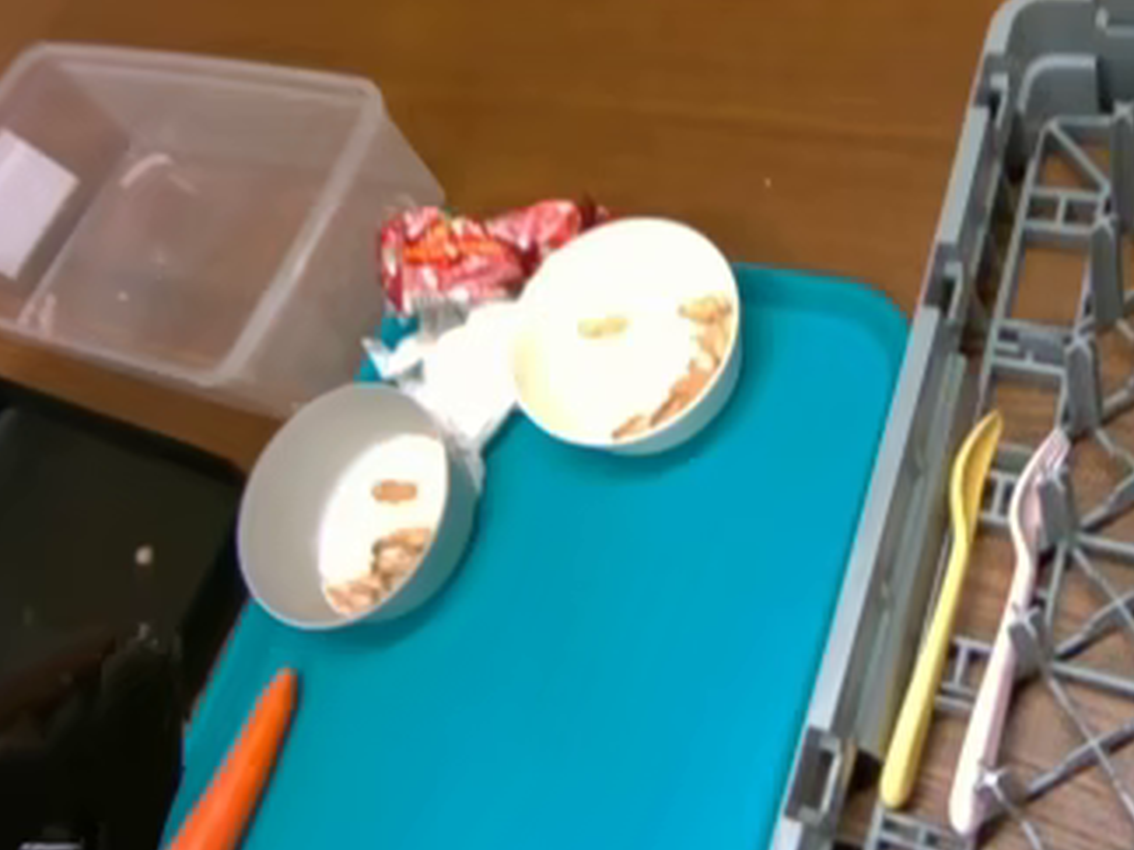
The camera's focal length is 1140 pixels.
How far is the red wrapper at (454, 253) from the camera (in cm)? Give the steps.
Real size ≈ 10.9 cm
Edges: (379, 265), (576, 236)
Size in the image = √((576 - 379)² + (265 - 236)²) = 199 px
Distance = focal length · real size / size in the image = 1140 · 10.9 / 199 = 62.4 cm
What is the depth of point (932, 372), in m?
0.440
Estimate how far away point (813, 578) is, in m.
0.502
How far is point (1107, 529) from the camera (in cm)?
46.7
